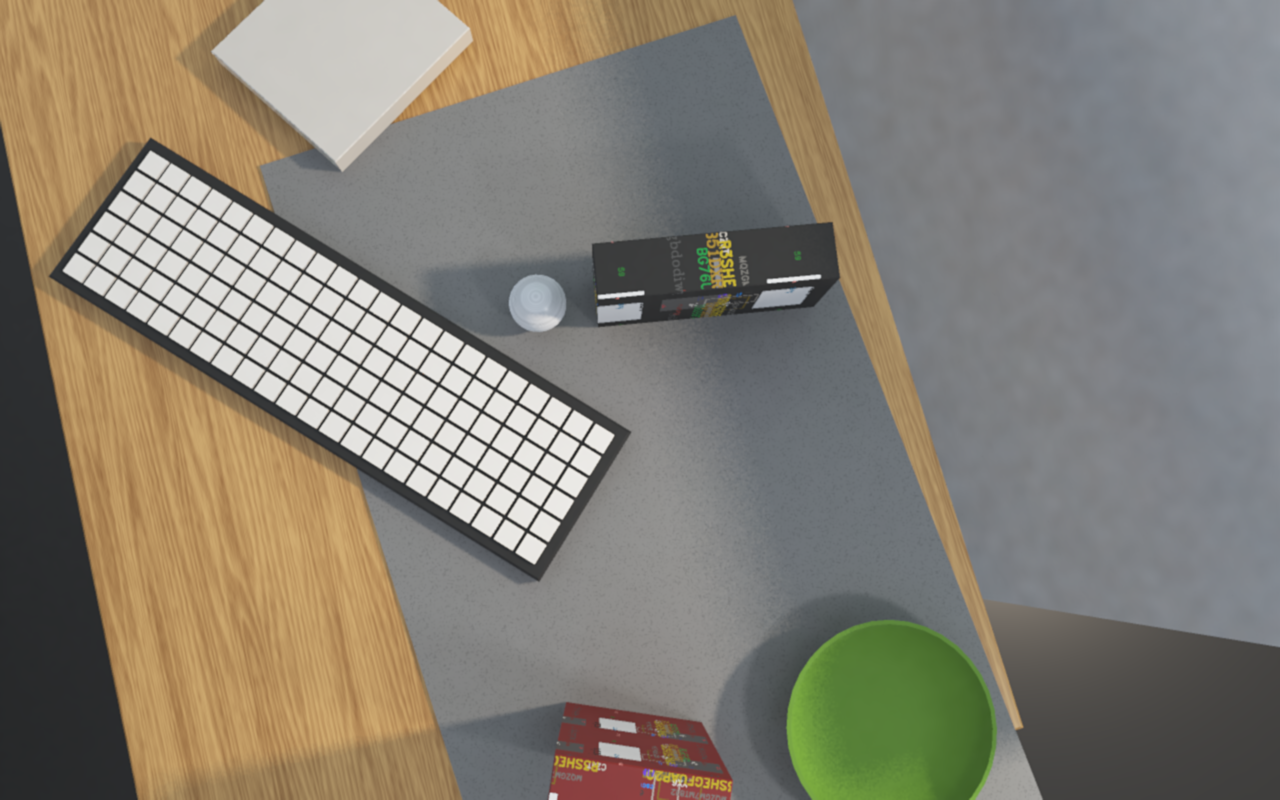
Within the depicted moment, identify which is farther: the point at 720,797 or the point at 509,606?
the point at 509,606

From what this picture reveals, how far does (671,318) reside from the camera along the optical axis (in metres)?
0.754

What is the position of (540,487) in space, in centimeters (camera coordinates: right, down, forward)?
(-7.3, 6.5, 72.3)

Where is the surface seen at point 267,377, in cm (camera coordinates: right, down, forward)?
(-27.6, -1.7, 72.7)

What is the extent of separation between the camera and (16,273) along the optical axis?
162.5 centimetres

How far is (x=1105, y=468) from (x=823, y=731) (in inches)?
17.96

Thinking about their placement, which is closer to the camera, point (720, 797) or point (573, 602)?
point (720, 797)

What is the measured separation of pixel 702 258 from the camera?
2.223ft

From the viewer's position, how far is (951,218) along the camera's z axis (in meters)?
1.174

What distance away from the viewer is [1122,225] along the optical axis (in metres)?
0.845

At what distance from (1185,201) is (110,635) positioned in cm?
87.2

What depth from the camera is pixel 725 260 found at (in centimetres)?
67.8

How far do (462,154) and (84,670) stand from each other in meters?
1.230

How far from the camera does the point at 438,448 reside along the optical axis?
0.724 m

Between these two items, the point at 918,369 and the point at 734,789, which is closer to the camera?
the point at 734,789

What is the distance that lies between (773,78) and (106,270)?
21.17 inches

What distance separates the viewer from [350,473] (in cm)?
73.8
